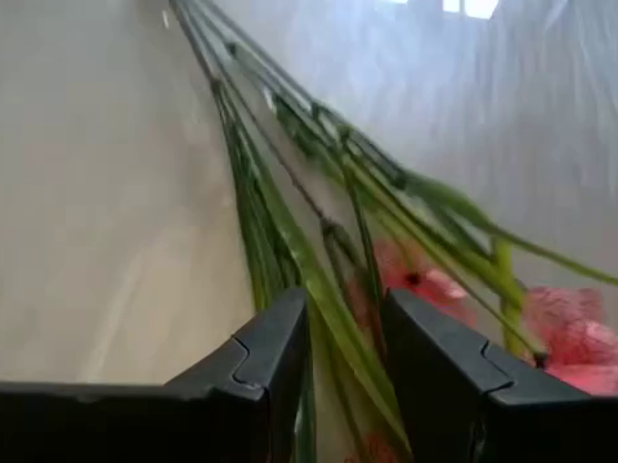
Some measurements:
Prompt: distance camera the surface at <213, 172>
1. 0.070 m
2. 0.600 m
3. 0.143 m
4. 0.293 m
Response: 3

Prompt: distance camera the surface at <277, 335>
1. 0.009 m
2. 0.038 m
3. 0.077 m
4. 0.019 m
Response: 3

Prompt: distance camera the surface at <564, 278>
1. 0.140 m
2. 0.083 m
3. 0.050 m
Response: 1

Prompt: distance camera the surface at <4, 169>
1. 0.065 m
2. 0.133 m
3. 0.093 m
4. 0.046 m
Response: 2

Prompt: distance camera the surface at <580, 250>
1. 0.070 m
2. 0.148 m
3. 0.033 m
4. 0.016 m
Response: 2

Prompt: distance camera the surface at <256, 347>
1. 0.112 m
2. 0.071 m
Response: 2

